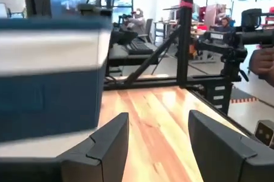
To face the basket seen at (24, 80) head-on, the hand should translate 9.9 cm left and 1.0 cm up.
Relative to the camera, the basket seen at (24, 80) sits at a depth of 14.9 cm.
